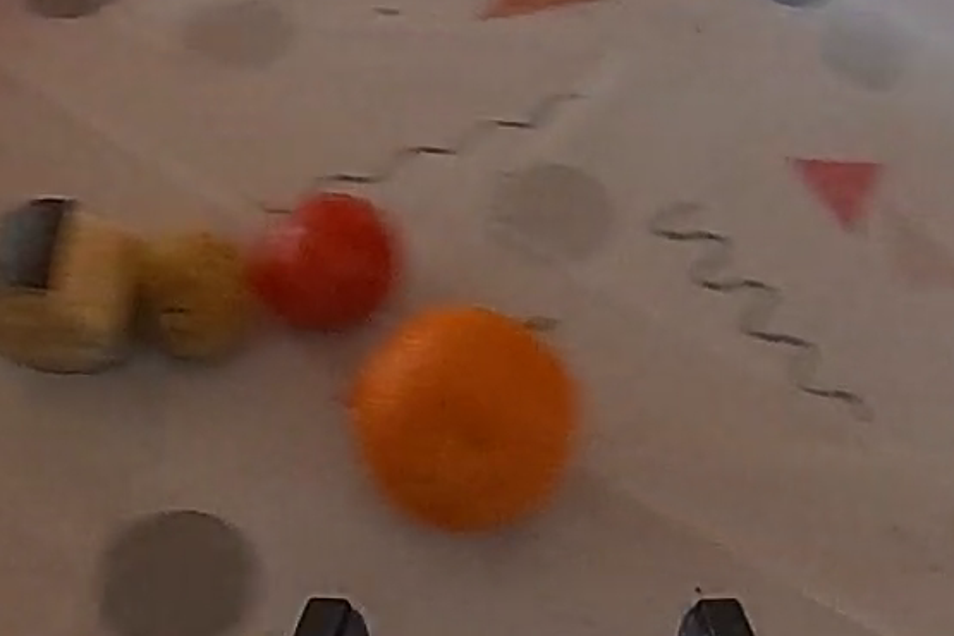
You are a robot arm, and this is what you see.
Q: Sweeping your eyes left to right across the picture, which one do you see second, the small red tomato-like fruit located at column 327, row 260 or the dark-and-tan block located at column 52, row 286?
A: the small red tomato-like fruit
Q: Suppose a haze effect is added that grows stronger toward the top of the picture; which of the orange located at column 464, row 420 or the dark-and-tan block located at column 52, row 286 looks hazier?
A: the dark-and-tan block
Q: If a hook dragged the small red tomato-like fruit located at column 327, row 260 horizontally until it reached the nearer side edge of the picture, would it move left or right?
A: left
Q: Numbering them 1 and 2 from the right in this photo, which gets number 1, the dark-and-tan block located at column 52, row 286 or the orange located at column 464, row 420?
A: the orange
